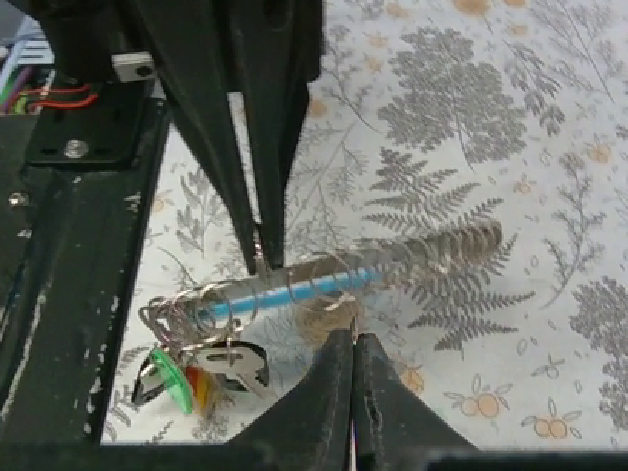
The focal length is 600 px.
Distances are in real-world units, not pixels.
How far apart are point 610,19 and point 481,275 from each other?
29.7 centimetres

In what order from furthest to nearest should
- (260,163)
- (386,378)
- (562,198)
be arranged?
(562,198), (260,163), (386,378)

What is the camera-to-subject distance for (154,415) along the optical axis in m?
0.31

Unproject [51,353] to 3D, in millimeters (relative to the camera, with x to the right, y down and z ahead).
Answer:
(-141, 64, 329)

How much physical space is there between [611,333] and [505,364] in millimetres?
65

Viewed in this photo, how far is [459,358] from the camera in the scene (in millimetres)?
316

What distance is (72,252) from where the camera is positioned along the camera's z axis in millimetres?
369

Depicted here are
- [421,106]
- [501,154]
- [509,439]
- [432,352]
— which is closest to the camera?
[509,439]

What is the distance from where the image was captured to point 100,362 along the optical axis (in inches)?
12.78

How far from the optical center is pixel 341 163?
0.41 meters

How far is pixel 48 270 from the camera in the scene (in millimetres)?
361

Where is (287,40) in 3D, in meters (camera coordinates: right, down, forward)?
(-0.007, -0.057, 0.180)

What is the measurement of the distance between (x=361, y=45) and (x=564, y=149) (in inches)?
7.06

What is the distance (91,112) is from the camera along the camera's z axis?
431 millimetres

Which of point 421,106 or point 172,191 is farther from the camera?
point 421,106

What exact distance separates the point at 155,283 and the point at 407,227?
0.15m

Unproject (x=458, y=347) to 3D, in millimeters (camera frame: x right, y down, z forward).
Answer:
(79, 61, 320)

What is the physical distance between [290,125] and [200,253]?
159mm

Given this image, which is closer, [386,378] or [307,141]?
[386,378]

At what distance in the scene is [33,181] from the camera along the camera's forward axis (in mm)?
400

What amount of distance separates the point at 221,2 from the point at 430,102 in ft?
0.95

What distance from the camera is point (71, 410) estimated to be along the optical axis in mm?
308

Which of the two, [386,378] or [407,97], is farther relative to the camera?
[407,97]
